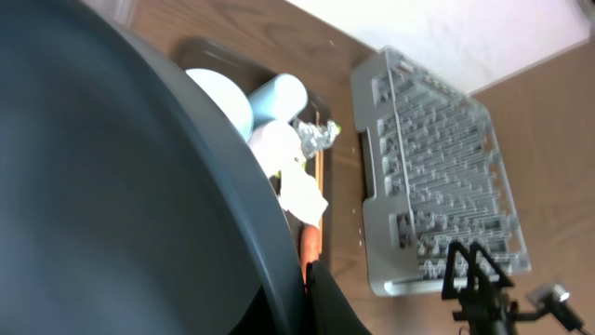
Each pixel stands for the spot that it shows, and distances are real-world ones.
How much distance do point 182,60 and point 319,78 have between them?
279mm

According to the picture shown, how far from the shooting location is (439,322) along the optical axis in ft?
2.076

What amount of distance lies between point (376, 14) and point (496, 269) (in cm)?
56.7

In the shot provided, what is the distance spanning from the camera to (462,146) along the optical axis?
0.774 metres

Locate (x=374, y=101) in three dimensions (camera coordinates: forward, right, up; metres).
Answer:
(0.622, 0.153, 0.136)

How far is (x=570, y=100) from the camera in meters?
0.815

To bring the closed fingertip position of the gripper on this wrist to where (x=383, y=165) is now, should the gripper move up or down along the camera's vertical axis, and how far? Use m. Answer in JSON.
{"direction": "up", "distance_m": 0.039}

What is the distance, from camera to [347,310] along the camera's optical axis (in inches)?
2.44

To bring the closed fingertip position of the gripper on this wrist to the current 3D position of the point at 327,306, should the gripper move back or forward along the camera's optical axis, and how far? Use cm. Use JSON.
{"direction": "back", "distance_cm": 3.2}

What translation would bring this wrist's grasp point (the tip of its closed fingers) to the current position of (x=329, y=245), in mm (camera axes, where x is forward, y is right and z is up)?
(419, 51, -97)

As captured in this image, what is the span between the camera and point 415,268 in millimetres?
494

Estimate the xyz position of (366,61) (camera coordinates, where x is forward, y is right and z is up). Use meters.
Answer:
(0.658, 0.146, 0.232)

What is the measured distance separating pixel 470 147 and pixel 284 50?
1.840 feet

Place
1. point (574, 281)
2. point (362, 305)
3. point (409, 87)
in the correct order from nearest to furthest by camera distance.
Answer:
point (362, 305) → point (409, 87) → point (574, 281)

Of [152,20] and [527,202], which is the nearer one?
[152,20]

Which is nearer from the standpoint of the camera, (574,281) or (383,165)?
(383,165)

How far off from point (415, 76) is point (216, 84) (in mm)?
483

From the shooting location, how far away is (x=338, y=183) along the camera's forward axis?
0.569m

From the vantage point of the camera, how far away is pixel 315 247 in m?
0.465

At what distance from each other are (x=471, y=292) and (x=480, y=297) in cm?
1.1

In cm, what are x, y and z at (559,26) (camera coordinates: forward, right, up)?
(76.2, 66.0, 36.1)

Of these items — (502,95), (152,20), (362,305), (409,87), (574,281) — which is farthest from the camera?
(502,95)

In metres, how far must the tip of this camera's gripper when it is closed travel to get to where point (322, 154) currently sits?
0.463

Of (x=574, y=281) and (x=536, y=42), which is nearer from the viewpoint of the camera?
(x=574, y=281)

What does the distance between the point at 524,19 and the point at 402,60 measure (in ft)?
1.143

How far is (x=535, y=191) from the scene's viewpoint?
83.5cm

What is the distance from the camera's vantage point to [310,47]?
63.7cm
